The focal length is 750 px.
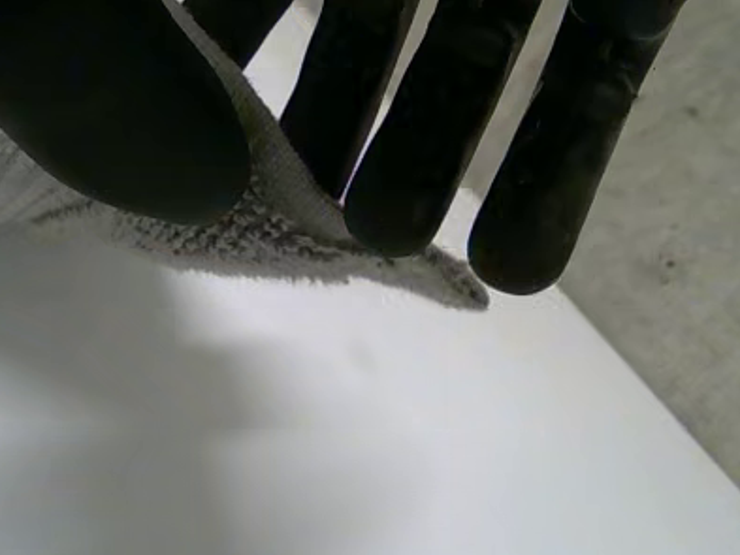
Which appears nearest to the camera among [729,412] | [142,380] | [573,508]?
[142,380]

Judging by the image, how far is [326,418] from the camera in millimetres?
291

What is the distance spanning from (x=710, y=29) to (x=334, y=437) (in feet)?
1.553

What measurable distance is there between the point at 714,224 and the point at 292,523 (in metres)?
0.467

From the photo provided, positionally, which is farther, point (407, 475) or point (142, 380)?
point (407, 475)

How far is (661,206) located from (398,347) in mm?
332

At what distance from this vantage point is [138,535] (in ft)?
0.647

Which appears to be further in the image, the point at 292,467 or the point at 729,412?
the point at 729,412

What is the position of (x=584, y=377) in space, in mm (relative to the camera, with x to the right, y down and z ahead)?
(144, 68, 525)

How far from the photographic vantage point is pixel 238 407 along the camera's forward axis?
10.27 inches

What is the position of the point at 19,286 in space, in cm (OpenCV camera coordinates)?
(-11.4, 0.3, 23.0)

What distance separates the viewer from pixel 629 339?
2.051ft

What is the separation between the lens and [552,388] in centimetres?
46.9

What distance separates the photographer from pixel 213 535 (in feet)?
0.705

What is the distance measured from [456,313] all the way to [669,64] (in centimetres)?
30.1

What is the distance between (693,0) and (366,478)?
48.9 cm

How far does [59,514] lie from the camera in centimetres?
18.5

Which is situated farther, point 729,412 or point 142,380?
point 729,412

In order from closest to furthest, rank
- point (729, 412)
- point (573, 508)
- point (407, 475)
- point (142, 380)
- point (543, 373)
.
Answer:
point (142, 380) → point (407, 475) → point (573, 508) → point (543, 373) → point (729, 412)

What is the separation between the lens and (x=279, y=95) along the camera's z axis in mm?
535

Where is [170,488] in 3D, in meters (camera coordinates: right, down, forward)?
(-0.059, 0.063, 0.216)

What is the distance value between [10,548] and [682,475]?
462mm

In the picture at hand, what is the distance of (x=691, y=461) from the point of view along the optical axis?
55.4 cm
